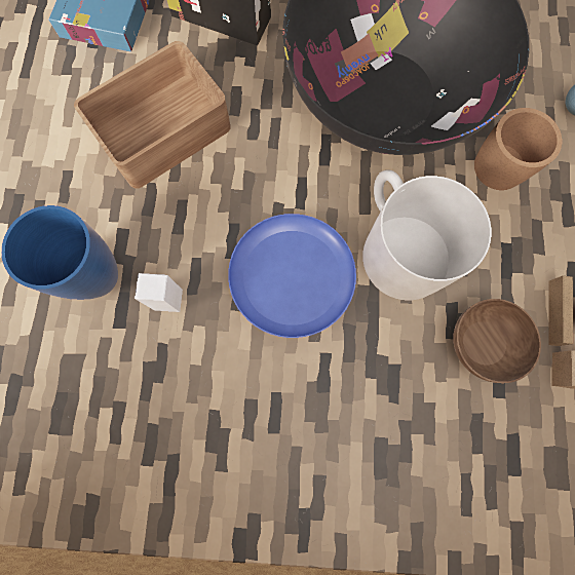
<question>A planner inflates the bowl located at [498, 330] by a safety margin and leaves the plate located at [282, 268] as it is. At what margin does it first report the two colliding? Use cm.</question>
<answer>10.4</answer>
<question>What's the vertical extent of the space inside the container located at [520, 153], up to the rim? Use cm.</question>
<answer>5.5</answer>
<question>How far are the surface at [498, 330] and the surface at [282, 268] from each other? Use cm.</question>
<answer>23.2</answer>
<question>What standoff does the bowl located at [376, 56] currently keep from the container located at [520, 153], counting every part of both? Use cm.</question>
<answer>1.2</answer>
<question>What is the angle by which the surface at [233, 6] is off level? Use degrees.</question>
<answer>90</answer>
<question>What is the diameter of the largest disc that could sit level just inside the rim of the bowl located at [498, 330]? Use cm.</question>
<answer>7.8</answer>
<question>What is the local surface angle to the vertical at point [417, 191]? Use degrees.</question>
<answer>0</answer>
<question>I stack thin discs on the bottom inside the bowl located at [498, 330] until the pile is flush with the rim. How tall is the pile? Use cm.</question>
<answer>3.0</answer>
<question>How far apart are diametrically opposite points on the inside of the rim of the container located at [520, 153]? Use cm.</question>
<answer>5.6</answer>
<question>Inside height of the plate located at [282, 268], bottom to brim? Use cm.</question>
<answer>1.3</answer>
